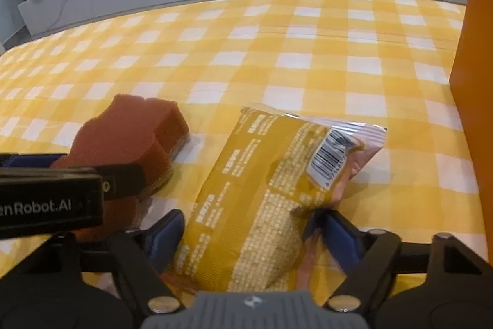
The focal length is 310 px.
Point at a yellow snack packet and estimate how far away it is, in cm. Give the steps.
Location: (272, 190)
Edge pixels: (207, 176), (304, 227)
Size in pixels = √((304 − 207)² + (227 − 176)²) = 110 px
Real size ≈ 5.1 cm
Distance from the camera = focal length × real size ÷ size in pixels = 310 × 5.1 ÷ 110 = 14.4 cm
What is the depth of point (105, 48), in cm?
35.7
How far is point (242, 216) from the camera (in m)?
0.128
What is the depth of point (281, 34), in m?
0.303
